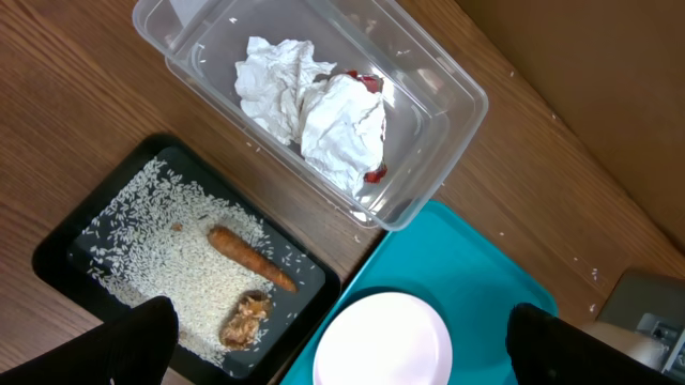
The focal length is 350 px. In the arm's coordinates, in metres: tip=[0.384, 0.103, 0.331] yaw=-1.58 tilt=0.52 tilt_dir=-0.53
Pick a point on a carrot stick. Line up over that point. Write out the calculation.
Carrot stick: at (227, 242)
Going straight down, the gripper lands at: (267, 219)
Error right in the image ≈ -0.044 m
Error up in the image ≈ -0.023 m
Image right, in the arm's axes = (cos(yaw), sin(yaw)) = (cos(-1.58), sin(-1.58)) = (-0.009, -1.000)
Image up, in the arm's axes = (-sin(yaw), cos(yaw)) = (1.000, -0.009)
Move = error right × image right + error up × image up = -0.044 × (-0.009, -1.000) + (-0.023) × (1.000, -0.009) = (-0.023, 0.044) m
New position = tip + move = (0.384, 0.103) + (-0.023, 0.044) = (0.361, 0.147) m
Distance to move = √((-0.023)² + 0.044²) = 0.050 m
Lined up to begin with (within 0.02 m)? 0.050 ≥ 0.02, so no
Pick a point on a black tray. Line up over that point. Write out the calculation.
Black tray: at (60, 256)
Going straight down, the gripper lands at: (267, 219)
Error right in the image ≈ -0.213 m
Error up in the image ≈ -0.036 m
Image right, in the arm's axes = (cos(yaw), sin(yaw)) = (cos(-1.58), sin(-1.58)) = (-0.009, -1.000)
Image up, in the arm's axes = (-sin(yaw), cos(yaw)) = (1.000, -0.009)
Move = error right × image right + error up × image up = -0.213 × (-0.009, -1.000) + (-0.036) × (1.000, -0.009) = (-0.034, 0.213) m
New position = tip + move = (0.384, 0.103) + (-0.034, 0.213) = (0.350, 0.316) m
Distance to move = √((-0.034)² + 0.213²) = 0.216 m
Lined up to begin with (within 0.02 m)? 0.216 ≥ 0.02, so no
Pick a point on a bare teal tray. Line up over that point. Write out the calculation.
Bare teal tray: at (436, 262)
Going straight down, the gripper lands at: (267, 219)
Error right in the image ≈ 0.226 m
Error up in the image ≈ -0.062 m
Image right, in the arm's axes = (cos(yaw), sin(yaw)) = (cos(-1.58), sin(-1.58)) = (-0.009, -1.000)
Image up, in the arm's axes = (-sin(yaw), cos(yaw)) = (1.000, -0.009)
Move = error right × image right + error up × image up = 0.226 × (-0.009, -1.000) + (-0.062) × (1.000, -0.009) = (-0.064, -0.225) m
New position = tip + move = (0.384, 0.103) + (-0.064, -0.225) = (0.320, -0.122) m
Distance to move = √((-0.064)² + (-0.225)²) = 0.234 m
Lined up to begin with (within 0.02 m)? 0.234 ≥ 0.02, so no
